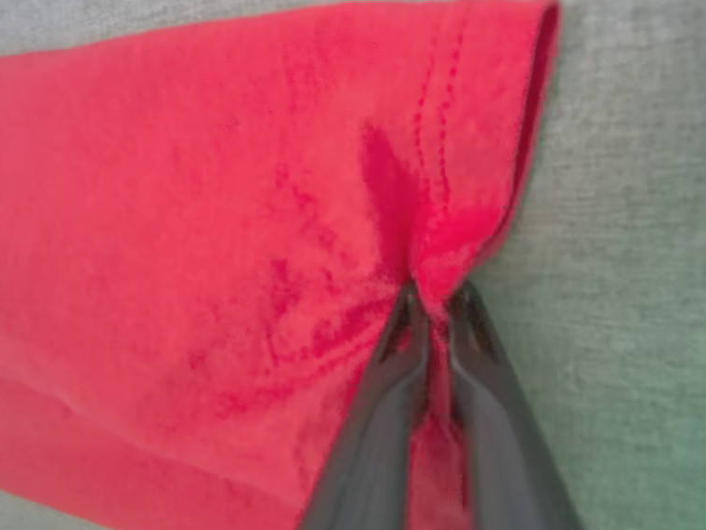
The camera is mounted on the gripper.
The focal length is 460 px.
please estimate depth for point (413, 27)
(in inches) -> Point (413, 27) sits about 3.4 in away.
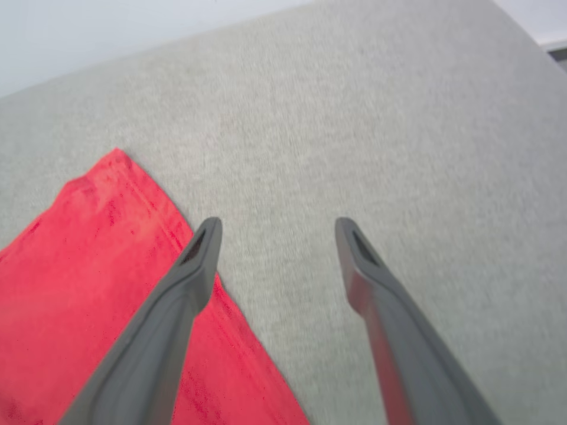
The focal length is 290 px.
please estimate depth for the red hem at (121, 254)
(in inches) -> The red hem at (121, 254) sits about 8.4 in away.
